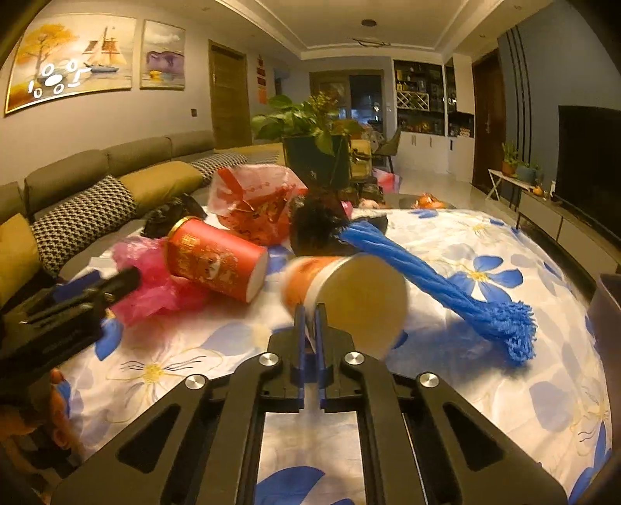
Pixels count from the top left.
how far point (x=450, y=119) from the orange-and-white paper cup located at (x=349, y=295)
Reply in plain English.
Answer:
I'd say 5.02 metres.
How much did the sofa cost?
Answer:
The photo can't show what the sofa cost.
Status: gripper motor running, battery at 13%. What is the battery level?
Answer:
13%.
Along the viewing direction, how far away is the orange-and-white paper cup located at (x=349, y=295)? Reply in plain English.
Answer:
Estimated at 0.13 metres.
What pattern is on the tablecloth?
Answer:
A floral pattern.
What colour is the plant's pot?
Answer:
The plant's pot is dark green.
